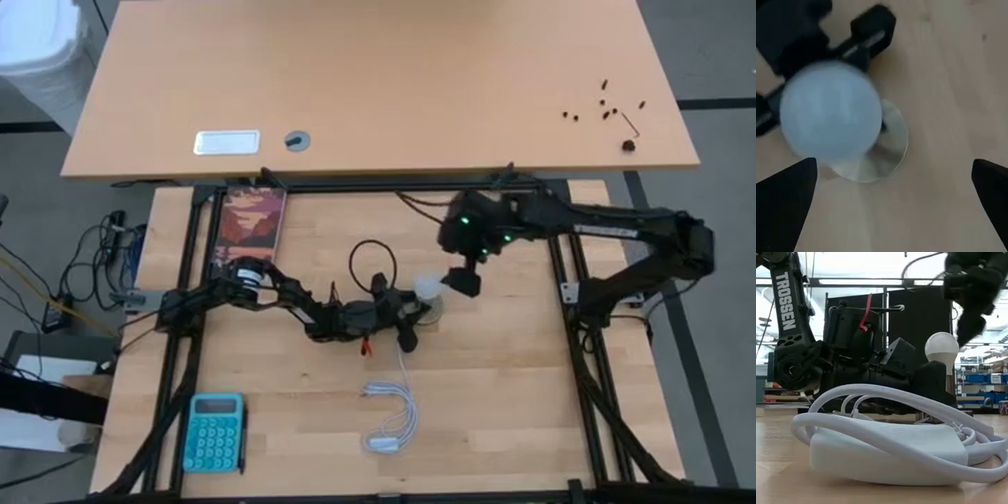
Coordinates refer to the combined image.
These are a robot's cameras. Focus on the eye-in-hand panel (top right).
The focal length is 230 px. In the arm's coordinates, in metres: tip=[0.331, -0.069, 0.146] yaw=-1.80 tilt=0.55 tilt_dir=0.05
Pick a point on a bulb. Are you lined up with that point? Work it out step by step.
Bulb: at (830, 106)
Going straight down, the gripper lands at: (903, 165)
Offset right in the picture ≈ -0.038 m
Offset up in the picture ≈ 0.034 m
Picture right, in the arm's axes = (cos(yaw), sin(yaw)) = (cos(-1.80), sin(-1.80)) = (-0.227, -0.974)
Picture up, in the arm's axes = (-sin(yaw), cos(yaw)) = (0.974, -0.227)
Move = offset right × picture right + offset up × picture up = -0.038 × (-0.227, -0.974) + 0.034 × (0.974, -0.227) = (0.042, 0.029) m
Target = tip + move = (0.331, -0.069) + (0.042, 0.029) = (0.373, -0.040) m
Distance to move = √(0.042² + 0.029²) = 0.051 m
Lined up (within 0.02 m)? 0.051 ≥ 0.02, so no
